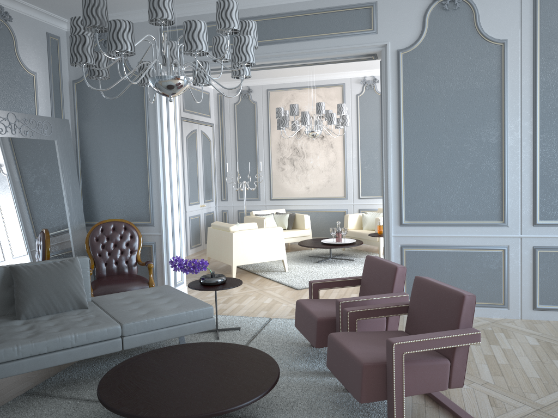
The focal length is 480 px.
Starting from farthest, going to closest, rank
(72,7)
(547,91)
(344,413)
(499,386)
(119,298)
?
(72,7), (547,91), (119,298), (499,386), (344,413)

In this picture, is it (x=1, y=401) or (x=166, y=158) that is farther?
(x=166, y=158)

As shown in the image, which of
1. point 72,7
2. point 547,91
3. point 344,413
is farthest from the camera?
point 72,7

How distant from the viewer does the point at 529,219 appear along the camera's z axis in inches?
148

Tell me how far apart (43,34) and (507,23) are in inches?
157

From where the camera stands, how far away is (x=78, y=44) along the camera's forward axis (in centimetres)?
236

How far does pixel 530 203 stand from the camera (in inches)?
147

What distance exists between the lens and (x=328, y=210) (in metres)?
7.84

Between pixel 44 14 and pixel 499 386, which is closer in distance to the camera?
pixel 499 386

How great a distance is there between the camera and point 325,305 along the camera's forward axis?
10.2 ft

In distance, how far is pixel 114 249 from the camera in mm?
4431

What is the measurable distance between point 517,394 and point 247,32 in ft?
7.99

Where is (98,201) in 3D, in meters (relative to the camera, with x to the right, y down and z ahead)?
(-1.78, 0.01, 4.77)

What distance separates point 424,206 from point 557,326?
1313 millimetres

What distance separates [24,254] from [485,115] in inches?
152

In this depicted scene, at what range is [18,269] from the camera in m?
3.04

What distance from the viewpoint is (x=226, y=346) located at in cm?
275

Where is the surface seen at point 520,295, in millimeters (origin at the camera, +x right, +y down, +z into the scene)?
(1902, 748, 3811)

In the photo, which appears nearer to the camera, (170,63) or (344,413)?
(344,413)

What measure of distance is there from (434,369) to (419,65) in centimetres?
253

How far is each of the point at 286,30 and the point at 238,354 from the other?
9.13 feet

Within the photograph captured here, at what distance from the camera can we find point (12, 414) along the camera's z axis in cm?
251

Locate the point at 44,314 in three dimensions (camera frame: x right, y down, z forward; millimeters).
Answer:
(-1462, 713, 3011)
